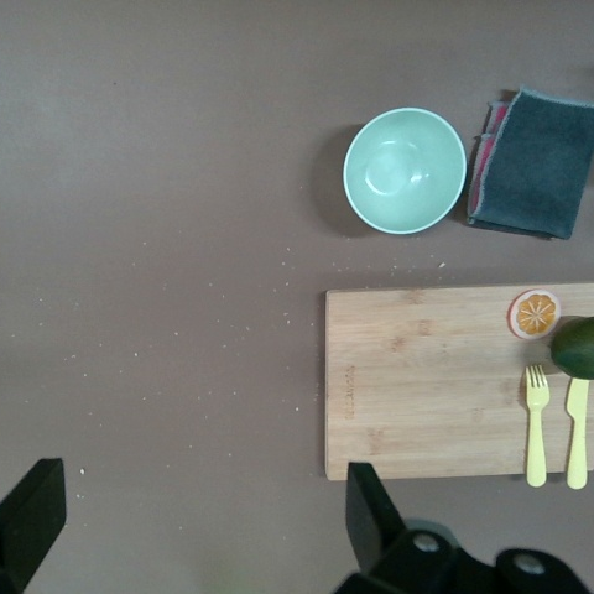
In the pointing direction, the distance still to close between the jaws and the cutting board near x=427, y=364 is 38 centimeters.
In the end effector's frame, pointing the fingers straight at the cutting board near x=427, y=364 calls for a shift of 23 centimeters to the right and 6 centimeters down.
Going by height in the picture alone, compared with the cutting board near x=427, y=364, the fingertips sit lower.
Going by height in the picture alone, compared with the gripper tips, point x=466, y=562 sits lower.
